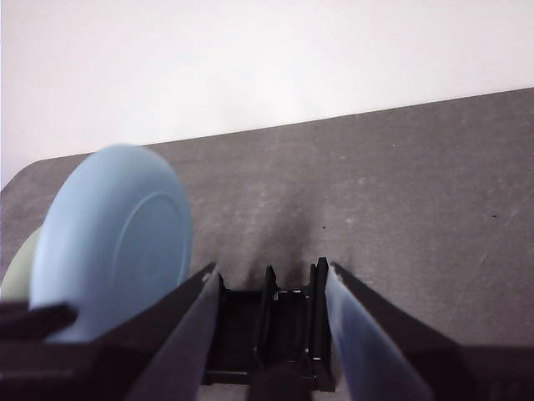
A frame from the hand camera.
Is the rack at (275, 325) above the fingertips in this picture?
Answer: Nope.
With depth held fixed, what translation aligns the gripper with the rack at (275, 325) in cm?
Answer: 0.3 to the right / 24.1 down
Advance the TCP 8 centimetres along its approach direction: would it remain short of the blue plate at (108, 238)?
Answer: Yep.
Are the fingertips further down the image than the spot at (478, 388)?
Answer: Nope.
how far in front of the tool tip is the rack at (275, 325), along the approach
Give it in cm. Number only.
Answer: 26.2
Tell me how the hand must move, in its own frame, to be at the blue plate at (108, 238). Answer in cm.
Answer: 12.2 to the left / 5.6 down / 13.7 forward
